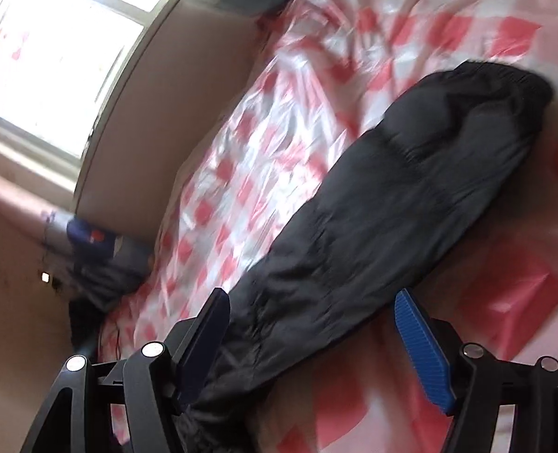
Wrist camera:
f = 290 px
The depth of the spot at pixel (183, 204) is 0.72 metres.
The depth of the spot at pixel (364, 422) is 0.19 metres.
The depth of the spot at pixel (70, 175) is 0.92 metres.
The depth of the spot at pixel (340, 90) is 0.34 metres.
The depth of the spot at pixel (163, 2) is 0.68 metres.
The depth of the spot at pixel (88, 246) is 0.81 metres.
